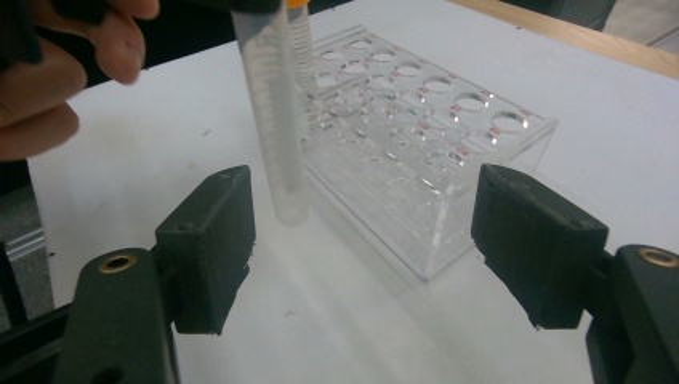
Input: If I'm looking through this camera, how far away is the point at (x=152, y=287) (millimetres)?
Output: The distance between the lens and the point at (x=152, y=287) is 62 mm.
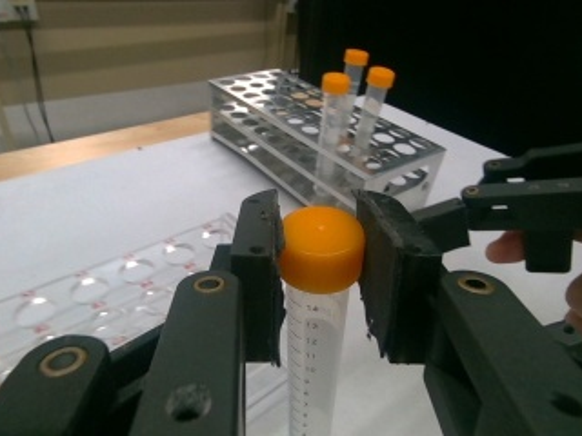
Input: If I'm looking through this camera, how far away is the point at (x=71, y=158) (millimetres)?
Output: The distance between the lens and the point at (x=71, y=158) is 445 mm.
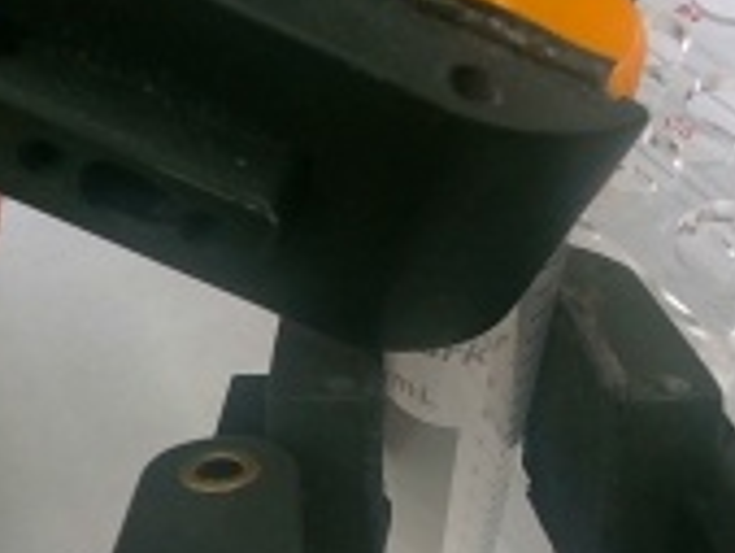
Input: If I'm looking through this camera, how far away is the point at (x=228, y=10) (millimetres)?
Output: The distance between the lens and the point at (x=228, y=10) is 62 mm.
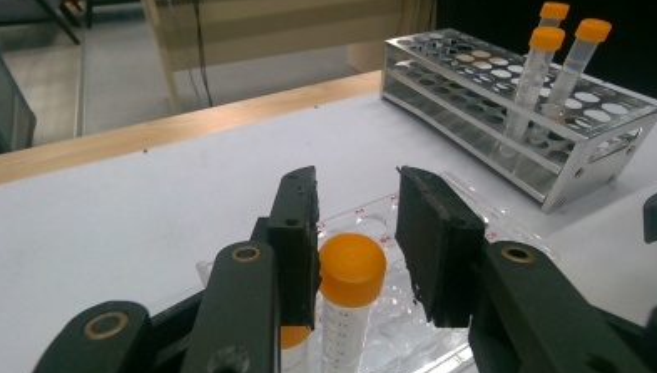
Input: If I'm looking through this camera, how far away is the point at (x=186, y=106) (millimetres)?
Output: The distance between the lens and the point at (x=186, y=106) is 1612 mm.
